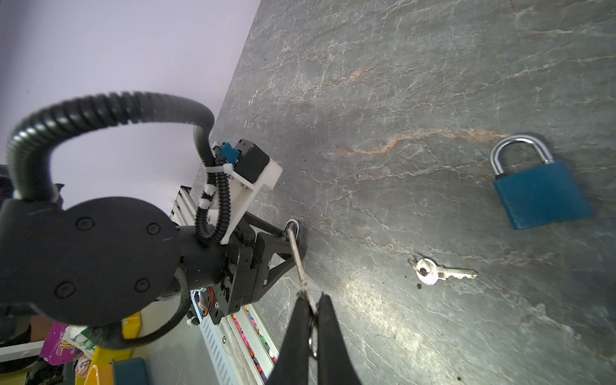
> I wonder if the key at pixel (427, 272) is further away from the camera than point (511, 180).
Yes.
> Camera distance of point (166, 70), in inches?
20.7 in.
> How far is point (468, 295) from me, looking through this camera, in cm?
16.6 cm.
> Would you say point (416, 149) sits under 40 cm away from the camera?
Yes.
